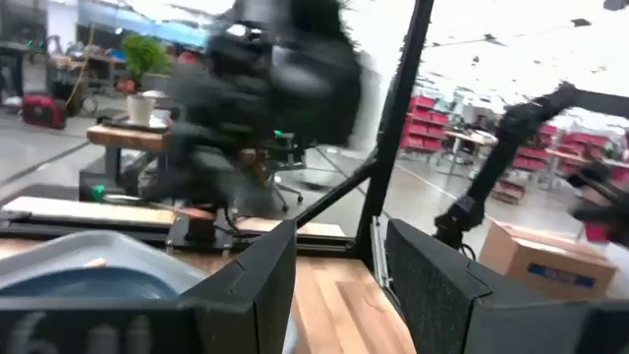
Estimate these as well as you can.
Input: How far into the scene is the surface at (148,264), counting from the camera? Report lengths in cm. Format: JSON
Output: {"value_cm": 55.9}
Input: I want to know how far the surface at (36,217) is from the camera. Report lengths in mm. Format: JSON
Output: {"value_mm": 616}
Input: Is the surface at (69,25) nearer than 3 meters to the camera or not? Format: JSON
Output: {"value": false}
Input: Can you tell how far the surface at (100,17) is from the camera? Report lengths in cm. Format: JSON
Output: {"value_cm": 451.2}
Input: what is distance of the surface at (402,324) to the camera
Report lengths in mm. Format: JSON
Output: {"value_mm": 549}
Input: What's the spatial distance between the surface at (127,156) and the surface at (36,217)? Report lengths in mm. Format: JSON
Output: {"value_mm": 1227}
